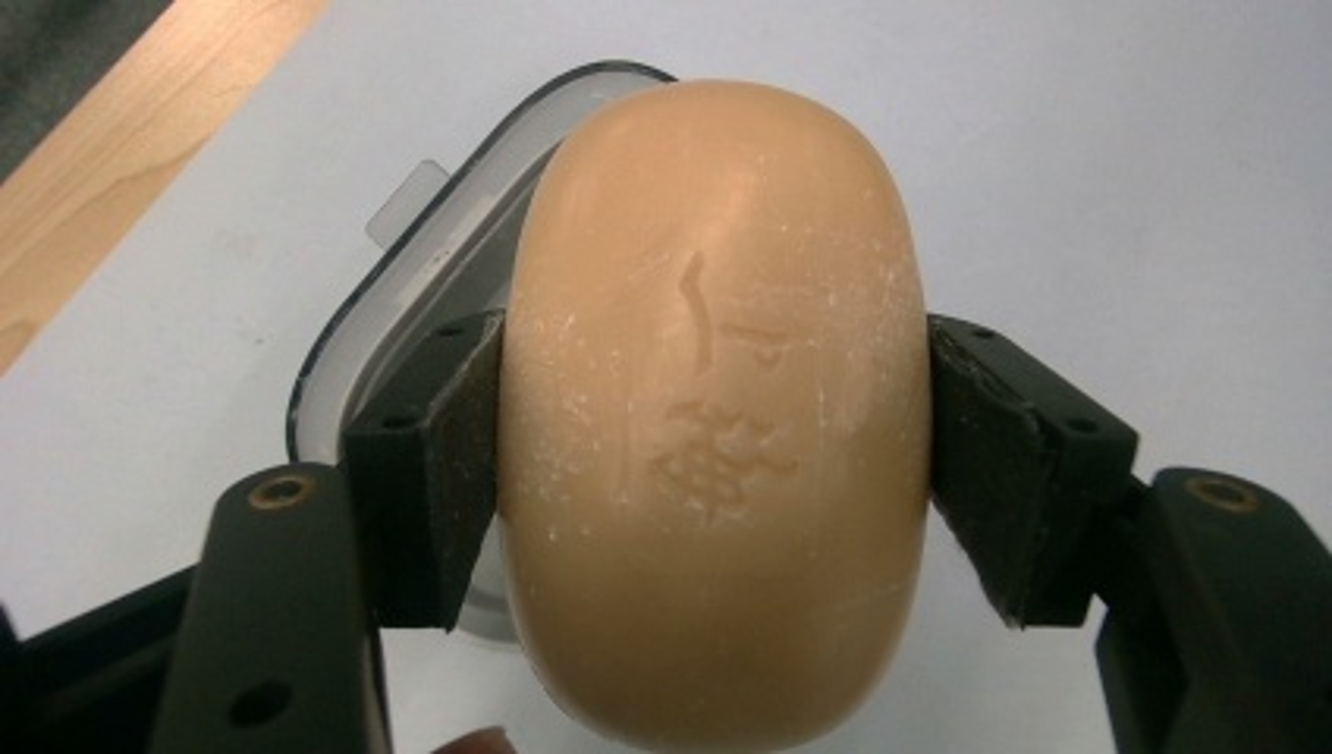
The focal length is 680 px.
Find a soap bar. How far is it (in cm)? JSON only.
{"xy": [714, 375], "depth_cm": 7.6}
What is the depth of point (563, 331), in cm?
8.1
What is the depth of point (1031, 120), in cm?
20.7
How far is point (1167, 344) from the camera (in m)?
0.20
